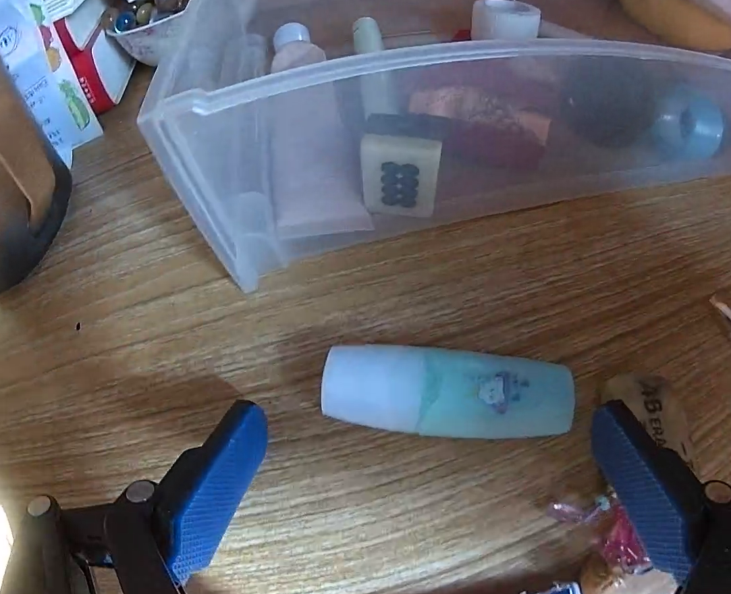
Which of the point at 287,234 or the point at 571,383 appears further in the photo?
the point at 287,234

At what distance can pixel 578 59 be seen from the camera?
0.084m

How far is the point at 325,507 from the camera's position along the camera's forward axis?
0.109m

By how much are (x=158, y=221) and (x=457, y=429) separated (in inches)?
5.90

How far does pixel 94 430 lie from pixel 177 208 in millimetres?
99

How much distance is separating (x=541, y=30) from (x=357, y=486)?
0.248 meters

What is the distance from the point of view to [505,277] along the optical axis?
0.452 ft

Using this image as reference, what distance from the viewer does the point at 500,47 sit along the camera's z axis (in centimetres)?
8.1

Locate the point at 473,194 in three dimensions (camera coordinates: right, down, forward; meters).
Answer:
(0.036, -0.035, 0.135)

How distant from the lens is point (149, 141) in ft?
0.264

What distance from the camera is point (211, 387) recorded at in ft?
0.425

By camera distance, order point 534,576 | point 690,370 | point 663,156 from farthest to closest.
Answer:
point 663,156, point 690,370, point 534,576

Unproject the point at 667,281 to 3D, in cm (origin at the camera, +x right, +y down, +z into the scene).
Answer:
(11.5, -0.6, 12.9)

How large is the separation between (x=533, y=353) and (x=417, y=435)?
4.5 cm

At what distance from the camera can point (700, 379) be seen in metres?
0.109

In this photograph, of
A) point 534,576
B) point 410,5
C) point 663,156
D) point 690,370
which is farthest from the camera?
point 410,5

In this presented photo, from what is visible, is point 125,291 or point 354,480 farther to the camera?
point 125,291

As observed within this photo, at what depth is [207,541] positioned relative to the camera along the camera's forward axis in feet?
0.246

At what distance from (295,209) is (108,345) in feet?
0.313

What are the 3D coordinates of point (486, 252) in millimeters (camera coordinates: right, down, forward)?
(43, -16, 143)

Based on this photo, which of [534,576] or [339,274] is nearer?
[534,576]

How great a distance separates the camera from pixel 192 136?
84 millimetres
